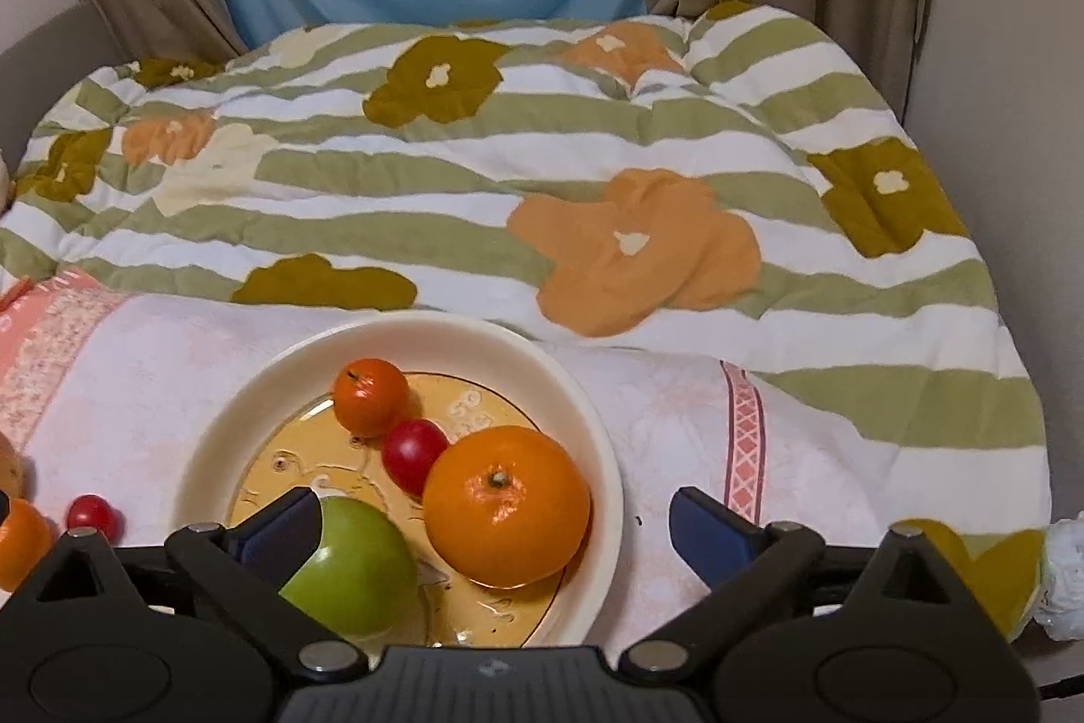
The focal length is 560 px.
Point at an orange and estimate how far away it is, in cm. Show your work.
Pixel: (505, 493)
Edges: (428, 535), (583, 478)
Size in the image = √((583 − 428)² + (535 − 478)²) = 165 px
Real size ≈ 6.0 cm
Distance = focal length × real size / size in the image = 560 × 6.0 / 165 = 20.4 cm
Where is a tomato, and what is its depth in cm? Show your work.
Pixel: (413, 445)
Edges: (395, 482), (429, 420)
Size in the image = √((429 − 395)² + (482 − 420)²) = 71 px
Real size ≈ 3.0 cm
Distance = focal length × real size / size in the image = 560 × 3.0 / 71 = 23.7 cm
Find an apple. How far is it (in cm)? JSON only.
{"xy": [355, 585], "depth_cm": 18.2}
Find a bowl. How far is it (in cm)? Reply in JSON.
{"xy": [472, 350], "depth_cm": 27.0}
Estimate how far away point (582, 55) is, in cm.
85.9
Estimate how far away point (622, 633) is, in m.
0.202
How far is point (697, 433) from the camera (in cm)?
24.9
